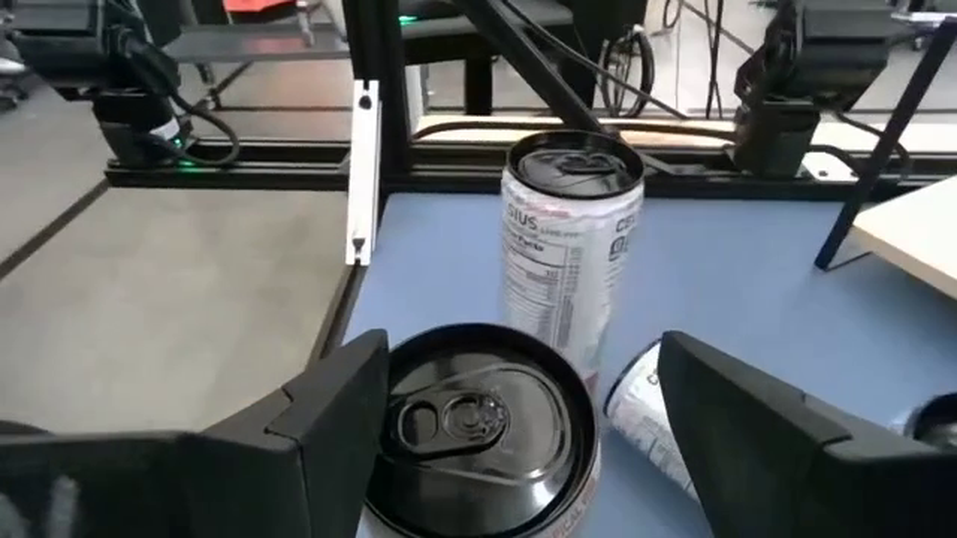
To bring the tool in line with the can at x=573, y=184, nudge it right.
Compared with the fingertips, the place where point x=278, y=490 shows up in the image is lower.
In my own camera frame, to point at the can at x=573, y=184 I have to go up.
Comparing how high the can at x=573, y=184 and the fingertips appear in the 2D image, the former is higher.
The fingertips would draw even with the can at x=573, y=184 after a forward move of 8.4 cm.
